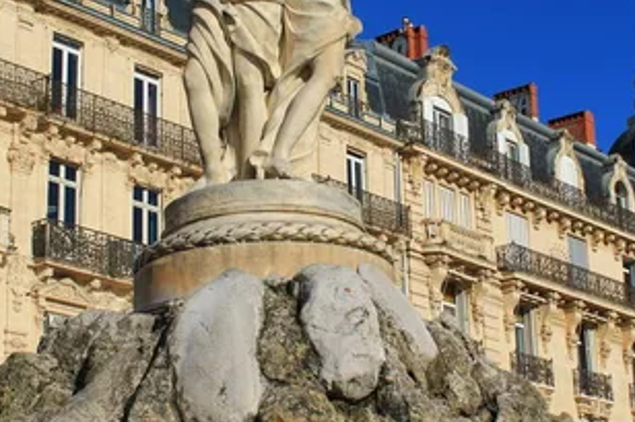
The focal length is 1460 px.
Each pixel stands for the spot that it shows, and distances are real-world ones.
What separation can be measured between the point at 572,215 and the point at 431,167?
652cm

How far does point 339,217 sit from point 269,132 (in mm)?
947

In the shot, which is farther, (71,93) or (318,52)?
(71,93)

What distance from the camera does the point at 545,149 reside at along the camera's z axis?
45.6m

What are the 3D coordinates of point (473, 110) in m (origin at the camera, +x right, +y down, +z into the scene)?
(4.58, -2.98, 43.02)

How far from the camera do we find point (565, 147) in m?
45.2

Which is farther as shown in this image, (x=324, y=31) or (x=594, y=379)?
(x=594, y=379)

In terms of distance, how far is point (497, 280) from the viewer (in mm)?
39715

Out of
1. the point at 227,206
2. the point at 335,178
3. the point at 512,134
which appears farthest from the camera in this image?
the point at 512,134

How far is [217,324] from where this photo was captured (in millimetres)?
8154

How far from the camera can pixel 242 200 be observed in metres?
9.34

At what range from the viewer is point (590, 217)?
146ft

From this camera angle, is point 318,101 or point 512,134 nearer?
point 318,101

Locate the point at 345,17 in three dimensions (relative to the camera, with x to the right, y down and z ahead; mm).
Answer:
(195, -1359, 10221)

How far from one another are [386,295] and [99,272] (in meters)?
21.2

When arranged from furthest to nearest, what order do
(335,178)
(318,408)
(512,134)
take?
(512,134)
(335,178)
(318,408)

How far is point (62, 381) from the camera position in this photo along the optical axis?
8.83 metres

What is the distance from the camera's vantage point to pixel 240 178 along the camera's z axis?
32.8ft

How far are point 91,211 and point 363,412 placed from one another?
890 inches

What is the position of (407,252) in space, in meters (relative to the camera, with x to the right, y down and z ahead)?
(2.28, 1.05, 37.19)

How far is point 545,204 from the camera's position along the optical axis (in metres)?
42.6

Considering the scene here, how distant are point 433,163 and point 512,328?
16.4ft

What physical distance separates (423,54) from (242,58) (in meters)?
34.5
